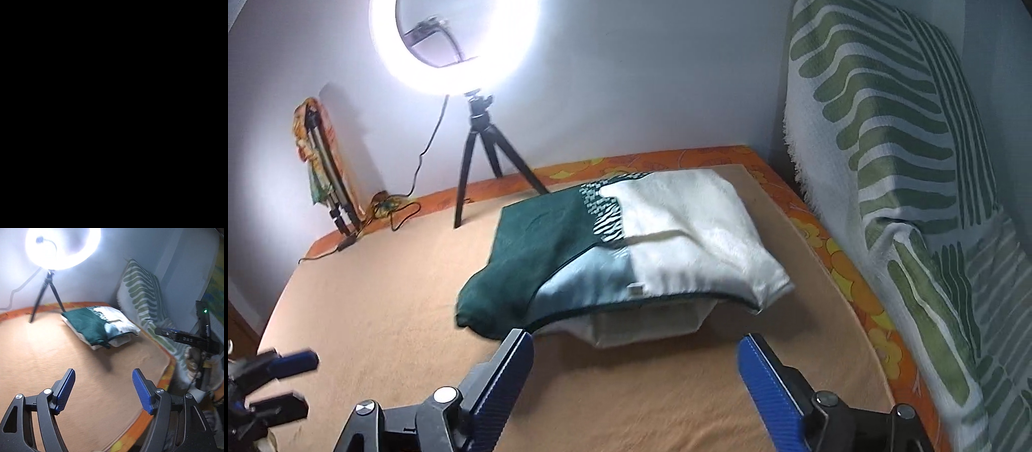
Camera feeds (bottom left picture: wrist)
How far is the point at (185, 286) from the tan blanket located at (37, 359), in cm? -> 149.3
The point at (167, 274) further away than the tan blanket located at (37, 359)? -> Yes.
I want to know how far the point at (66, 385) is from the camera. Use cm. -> 8.2
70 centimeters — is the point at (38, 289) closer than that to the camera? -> Yes.
